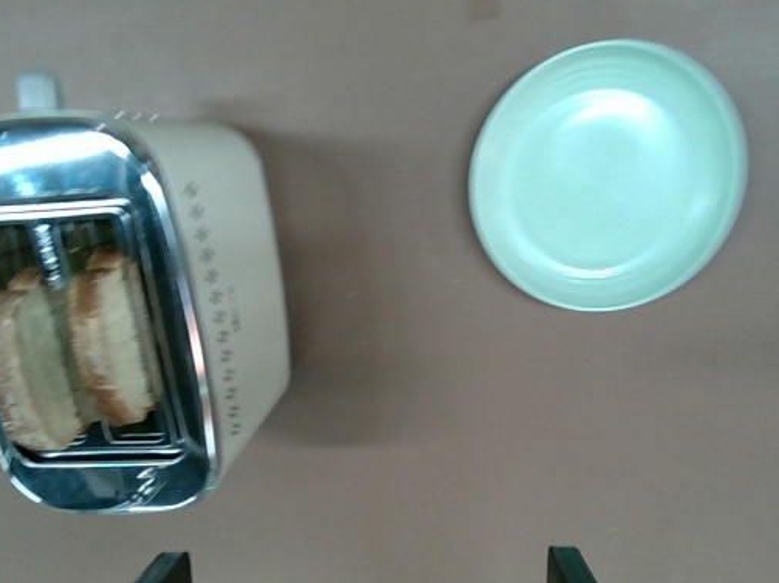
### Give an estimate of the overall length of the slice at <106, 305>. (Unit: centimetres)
About 9.8 cm.

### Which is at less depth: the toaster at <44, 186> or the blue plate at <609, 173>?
Looks like the toaster.

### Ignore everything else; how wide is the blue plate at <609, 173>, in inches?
The blue plate at <609, 173>: about 8.1 in.

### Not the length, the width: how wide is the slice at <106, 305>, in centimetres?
4.2 cm wide.

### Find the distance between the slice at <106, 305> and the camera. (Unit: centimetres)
Roughly 31.9 cm from the viewpoint.

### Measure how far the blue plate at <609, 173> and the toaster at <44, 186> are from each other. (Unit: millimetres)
I'd say 385 mm.

